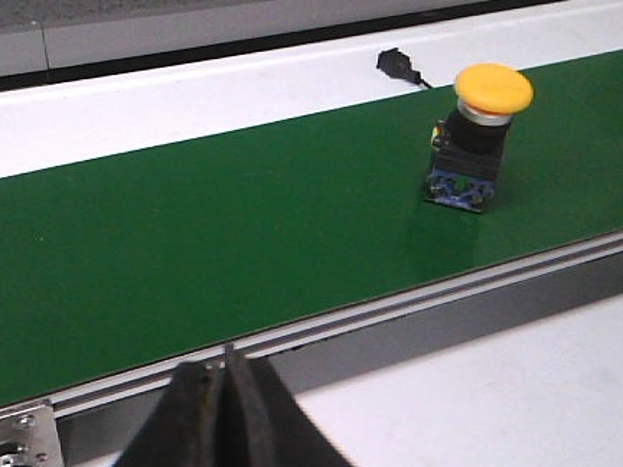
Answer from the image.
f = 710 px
> Verify: width of the yellow button > 2 centimetres? Reply YES or NO.
YES
> Estimate how far from the lens the yellow button is. A rough figure will do. Don't use digits.
thirty-six centimetres
